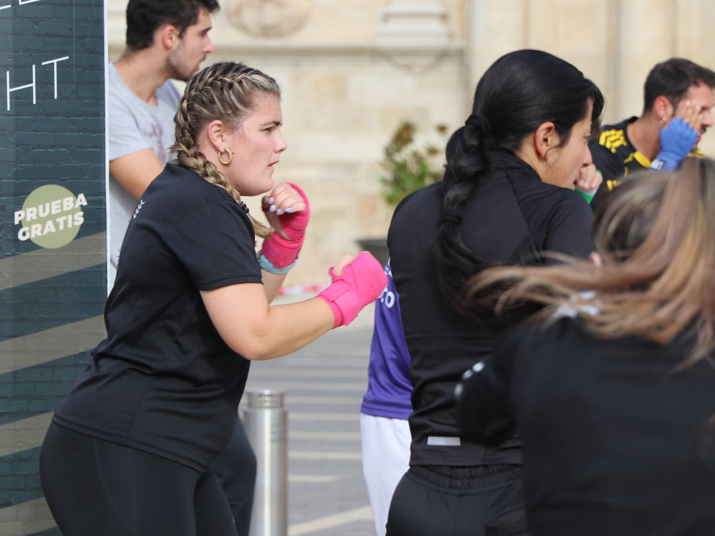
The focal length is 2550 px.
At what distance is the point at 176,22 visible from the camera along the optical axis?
8424 mm

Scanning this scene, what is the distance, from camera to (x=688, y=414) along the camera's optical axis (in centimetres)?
352

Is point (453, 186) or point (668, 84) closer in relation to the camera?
point (453, 186)

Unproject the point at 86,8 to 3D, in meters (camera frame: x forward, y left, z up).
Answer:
(7.48, 0.79, 0.76)

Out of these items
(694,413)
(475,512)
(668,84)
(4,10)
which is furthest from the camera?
(668,84)

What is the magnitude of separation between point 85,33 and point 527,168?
8.73 feet

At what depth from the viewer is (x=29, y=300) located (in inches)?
293

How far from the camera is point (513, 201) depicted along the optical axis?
4988mm

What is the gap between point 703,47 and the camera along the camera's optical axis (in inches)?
1228

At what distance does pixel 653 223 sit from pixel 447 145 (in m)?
1.44

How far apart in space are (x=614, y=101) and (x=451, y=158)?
87.5 feet

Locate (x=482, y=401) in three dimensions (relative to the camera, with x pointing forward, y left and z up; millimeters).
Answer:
(4038, -198, -211)

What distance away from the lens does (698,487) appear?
3508 mm

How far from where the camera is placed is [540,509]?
3819 millimetres

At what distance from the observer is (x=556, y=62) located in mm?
5129

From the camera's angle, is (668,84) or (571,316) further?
(668,84)

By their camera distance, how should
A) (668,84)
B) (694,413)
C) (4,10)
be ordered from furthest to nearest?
(668,84), (4,10), (694,413)

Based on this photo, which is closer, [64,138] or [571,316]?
[571,316]

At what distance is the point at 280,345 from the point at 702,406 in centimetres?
205

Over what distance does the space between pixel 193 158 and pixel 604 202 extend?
2.07 metres

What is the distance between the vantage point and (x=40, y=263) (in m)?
7.46

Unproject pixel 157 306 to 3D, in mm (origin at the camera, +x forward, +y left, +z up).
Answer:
(5579, 439, -85)

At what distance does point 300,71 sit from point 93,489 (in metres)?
27.5
